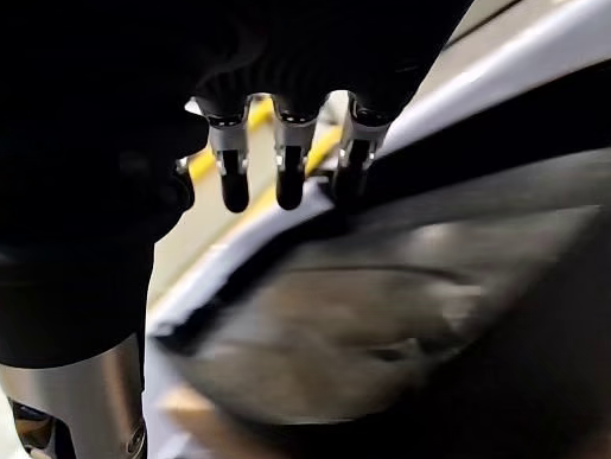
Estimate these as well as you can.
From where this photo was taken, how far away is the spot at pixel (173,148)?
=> Estimated at 61 mm.
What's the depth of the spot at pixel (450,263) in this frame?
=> Maybe 210 mm.
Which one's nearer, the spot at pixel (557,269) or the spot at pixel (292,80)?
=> That would be the spot at pixel (292,80).
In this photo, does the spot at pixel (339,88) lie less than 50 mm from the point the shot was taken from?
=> No
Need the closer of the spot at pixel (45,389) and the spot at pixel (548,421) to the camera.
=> The spot at pixel (45,389), I think.
